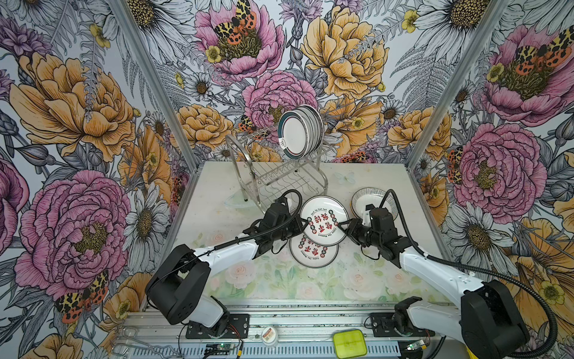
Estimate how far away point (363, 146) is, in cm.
119.3
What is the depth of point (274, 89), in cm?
95.5
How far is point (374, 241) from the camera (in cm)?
71.4
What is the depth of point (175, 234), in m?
0.98
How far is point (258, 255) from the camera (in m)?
0.65
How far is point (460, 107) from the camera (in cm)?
91.2
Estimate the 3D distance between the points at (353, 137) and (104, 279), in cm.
111.7
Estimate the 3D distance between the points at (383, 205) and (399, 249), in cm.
21.1
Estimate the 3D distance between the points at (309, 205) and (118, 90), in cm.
74.8
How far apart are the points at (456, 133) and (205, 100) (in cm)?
106.7
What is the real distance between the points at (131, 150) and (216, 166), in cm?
48.1
